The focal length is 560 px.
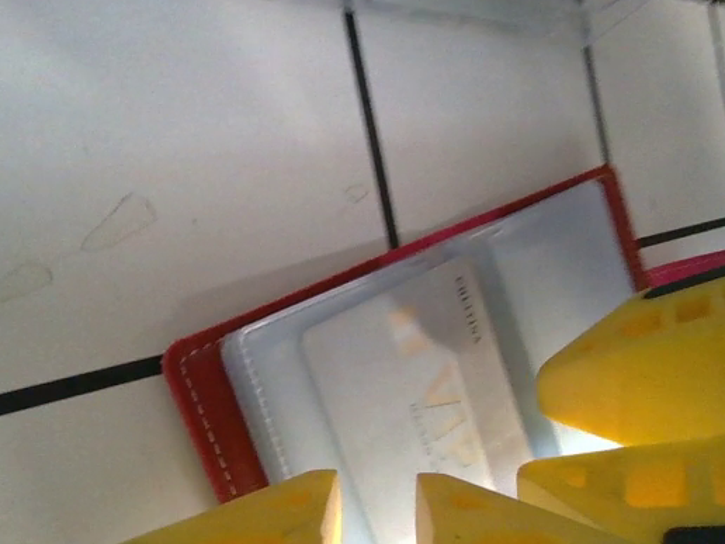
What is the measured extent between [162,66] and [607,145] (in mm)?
153

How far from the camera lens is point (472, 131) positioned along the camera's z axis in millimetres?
165

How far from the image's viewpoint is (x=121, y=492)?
0.11 m

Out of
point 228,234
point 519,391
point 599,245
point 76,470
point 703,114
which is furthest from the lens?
point 703,114

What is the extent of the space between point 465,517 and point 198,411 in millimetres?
61

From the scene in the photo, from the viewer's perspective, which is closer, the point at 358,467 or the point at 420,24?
the point at 358,467

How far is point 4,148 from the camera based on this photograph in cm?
10.2

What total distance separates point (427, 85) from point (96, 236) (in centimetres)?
9.7

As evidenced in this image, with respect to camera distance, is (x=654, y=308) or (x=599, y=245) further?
(x=599, y=245)

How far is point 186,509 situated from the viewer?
111mm

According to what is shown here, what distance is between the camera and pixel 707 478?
0.09 m

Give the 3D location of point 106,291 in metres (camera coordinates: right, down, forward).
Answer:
(-0.050, 0.004, 0.108)

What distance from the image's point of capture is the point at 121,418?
0.352 ft

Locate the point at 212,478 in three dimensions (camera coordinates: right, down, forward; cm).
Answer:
(-3.0, 4.2, 11.1)

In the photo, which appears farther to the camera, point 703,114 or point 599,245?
point 703,114

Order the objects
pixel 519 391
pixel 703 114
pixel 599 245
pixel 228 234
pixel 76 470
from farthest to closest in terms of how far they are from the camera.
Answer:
pixel 703 114, pixel 599 245, pixel 519 391, pixel 228 234, pixel 76 470

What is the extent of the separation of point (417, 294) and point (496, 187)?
5.6cm

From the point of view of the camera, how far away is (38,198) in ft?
0.34

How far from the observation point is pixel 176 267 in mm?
116

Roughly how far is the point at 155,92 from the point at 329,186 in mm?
44

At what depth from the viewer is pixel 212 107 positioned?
124 mm

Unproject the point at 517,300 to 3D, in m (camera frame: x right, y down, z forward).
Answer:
(0.042, 0.008, 0.150)

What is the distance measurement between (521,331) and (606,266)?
0.04 metres
